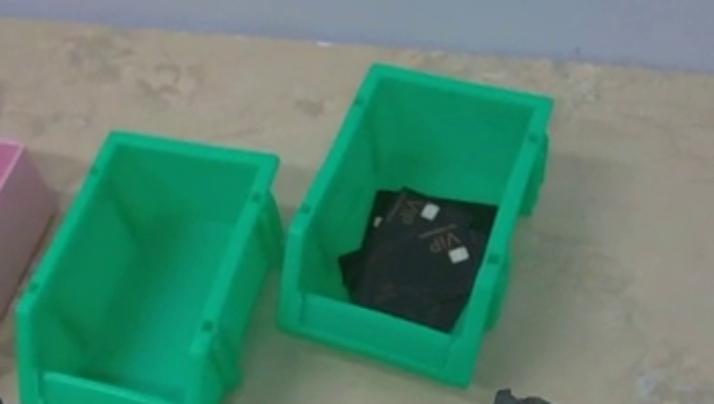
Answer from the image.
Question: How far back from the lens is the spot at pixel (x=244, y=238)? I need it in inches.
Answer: 20.3in

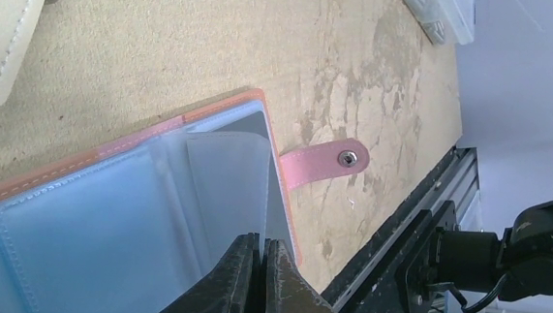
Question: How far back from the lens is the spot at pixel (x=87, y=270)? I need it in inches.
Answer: 5.3in

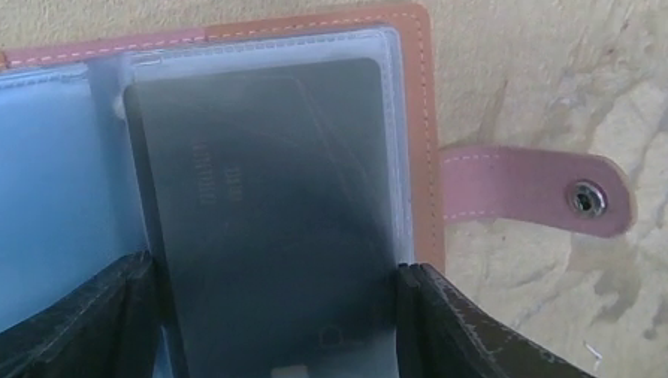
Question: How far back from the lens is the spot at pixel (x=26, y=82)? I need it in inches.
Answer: 5.1in

